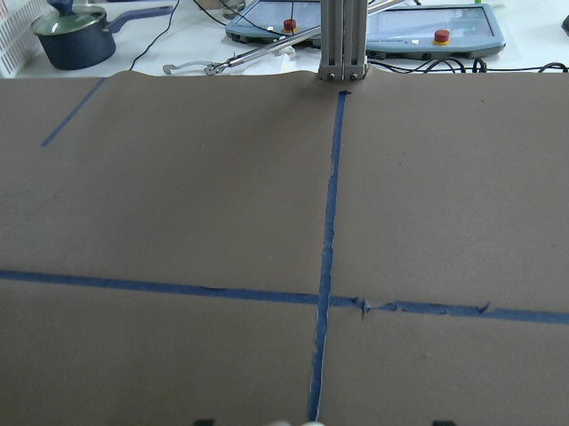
How far into the scene is the spot at (x=116, y=189), counting from the camera?
A) 918 mm
B) 479 mm
B)
Depth of the spot at (x=519, y=371) from the viewer?
A) 296 mm
B) 1778 mm
C) 538 mm
D) 978 mm
A)
camera to the spot at (x=283, y=398) distance pls
A) 146 mm
B) 297 mm
B)
